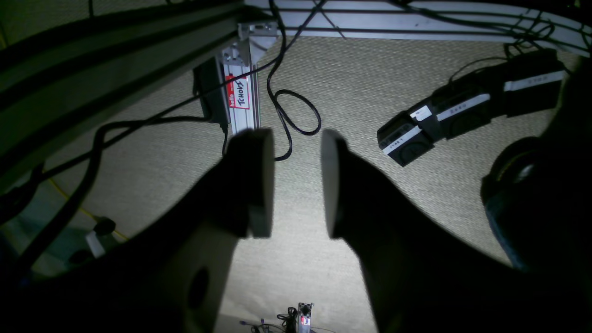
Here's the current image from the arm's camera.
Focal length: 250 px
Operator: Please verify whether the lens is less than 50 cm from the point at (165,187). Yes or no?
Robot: No.
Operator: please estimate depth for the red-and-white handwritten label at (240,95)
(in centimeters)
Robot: 60.4
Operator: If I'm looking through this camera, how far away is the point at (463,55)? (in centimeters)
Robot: 55.7
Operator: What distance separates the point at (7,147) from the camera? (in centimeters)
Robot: 14.1
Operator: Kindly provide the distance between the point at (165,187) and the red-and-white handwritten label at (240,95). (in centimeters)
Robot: 51.9
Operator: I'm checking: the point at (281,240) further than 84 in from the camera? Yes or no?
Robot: No.
